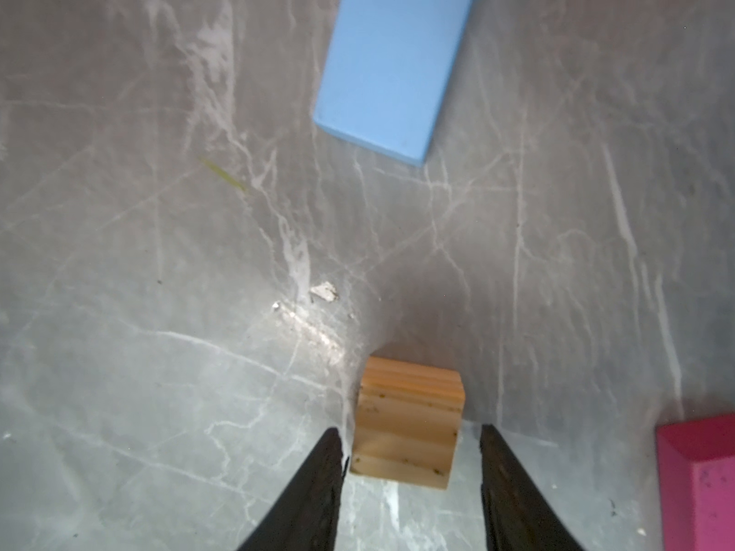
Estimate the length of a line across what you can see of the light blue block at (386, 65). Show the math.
Actual span ≈ 2.8 cm
Edges: (329, 48), (447, 83)
Span in pixels = √((447 − 329)² + (83 − 48)²) = 123 px
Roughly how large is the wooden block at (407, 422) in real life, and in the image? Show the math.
Actual span ≈ 3.0 cm
Edges: (356, 413), (457, 431)
Span in pixels = √((457 − 356)² + (431 − 413)²) = 103 px
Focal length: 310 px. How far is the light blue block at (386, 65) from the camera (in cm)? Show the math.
Depth = focal length × actual span ÷ span in pixels = 310 × 2.8 ÷ 123 = 7.1 cm
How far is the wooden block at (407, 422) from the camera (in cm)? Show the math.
Depth = focal length × actual span ÷ span in pixels = 310 × 3.0 ÷ 103 = 9.0 cm
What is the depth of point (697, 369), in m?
0.10
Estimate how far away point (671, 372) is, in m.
0.10
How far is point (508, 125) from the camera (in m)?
0.09
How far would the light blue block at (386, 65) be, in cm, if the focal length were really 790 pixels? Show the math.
Depth = focal length × actual span ÷ span in pixels = 790 × 2.8 ÷ 123 = 18.0 cm
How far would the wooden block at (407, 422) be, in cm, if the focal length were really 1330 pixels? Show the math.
Depth = focal length × actual span ÷ span in pixels = 1330 × 3.0 ÷ 103 = 38.7 cm
